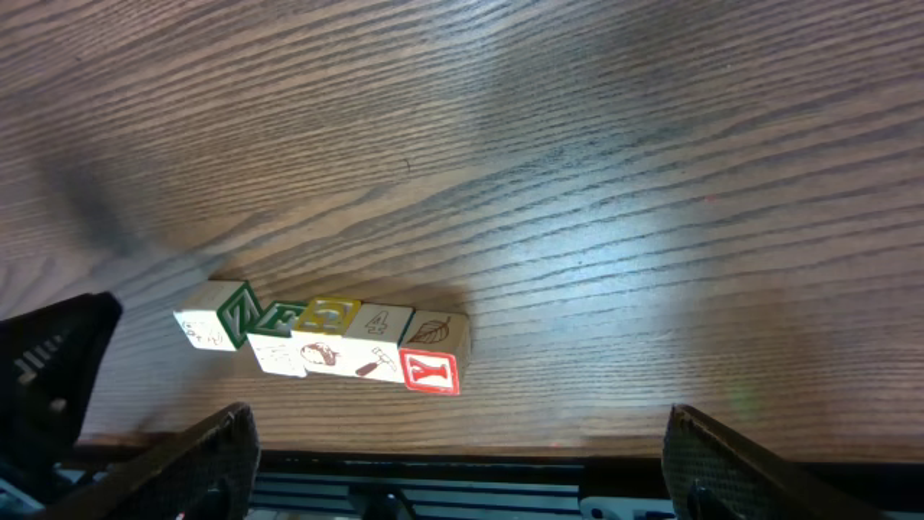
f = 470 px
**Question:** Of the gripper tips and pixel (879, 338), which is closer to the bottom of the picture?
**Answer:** The gripper tips

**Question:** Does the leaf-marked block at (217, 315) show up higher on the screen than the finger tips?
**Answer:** Yes

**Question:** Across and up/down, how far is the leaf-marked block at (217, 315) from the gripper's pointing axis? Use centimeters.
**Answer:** Left: 13.5 centimeters; down: 6.6 centimeters

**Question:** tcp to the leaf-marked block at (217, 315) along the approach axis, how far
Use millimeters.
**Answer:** 150 millimeters

